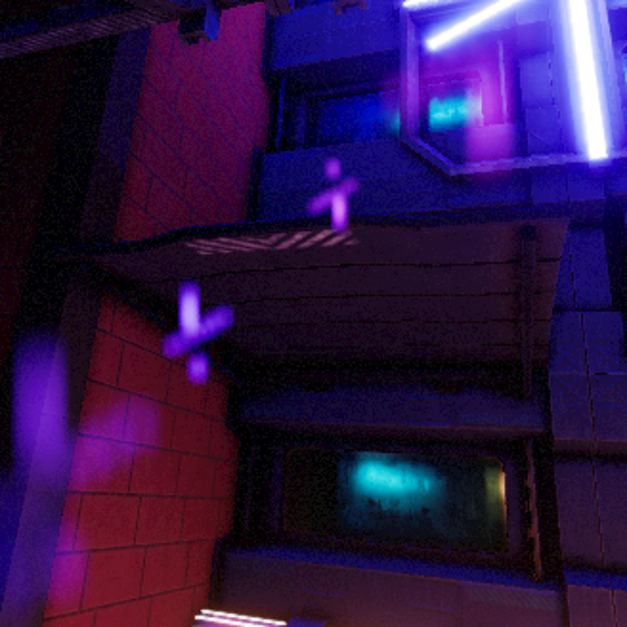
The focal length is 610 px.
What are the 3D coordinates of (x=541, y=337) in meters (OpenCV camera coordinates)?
(2.45, 0.22, 6.86)

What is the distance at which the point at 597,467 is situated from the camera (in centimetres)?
775

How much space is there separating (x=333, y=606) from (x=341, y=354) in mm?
3003

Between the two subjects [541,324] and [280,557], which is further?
[280,557]

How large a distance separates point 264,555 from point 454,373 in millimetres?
3380

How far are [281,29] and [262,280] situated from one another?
6.98 m

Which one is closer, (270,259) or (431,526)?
(270,259)

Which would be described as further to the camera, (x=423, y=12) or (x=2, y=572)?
(x=423, y=12)

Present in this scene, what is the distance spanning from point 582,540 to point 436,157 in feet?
16.6

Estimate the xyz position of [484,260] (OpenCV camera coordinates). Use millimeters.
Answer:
(1323, -436, 4862)

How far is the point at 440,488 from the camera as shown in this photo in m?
8.47

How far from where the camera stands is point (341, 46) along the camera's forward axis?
10100 millimetres

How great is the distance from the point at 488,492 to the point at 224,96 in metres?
6.61

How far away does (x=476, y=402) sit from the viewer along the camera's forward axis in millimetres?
7940

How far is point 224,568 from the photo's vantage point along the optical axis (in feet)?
27.2

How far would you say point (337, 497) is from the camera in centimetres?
882

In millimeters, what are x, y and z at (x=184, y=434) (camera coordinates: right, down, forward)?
(-1598, 1444, 7565)

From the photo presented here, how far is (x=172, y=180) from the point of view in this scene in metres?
7.37

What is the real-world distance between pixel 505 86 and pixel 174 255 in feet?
22.6

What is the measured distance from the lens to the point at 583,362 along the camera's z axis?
758cm

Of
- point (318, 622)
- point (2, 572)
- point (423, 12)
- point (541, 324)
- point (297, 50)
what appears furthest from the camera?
point (297, 50)

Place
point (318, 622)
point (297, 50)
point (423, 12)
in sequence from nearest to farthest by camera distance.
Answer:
point (318, 622) → point (423, 12) → point (297, 50)

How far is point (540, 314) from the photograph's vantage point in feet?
20.3
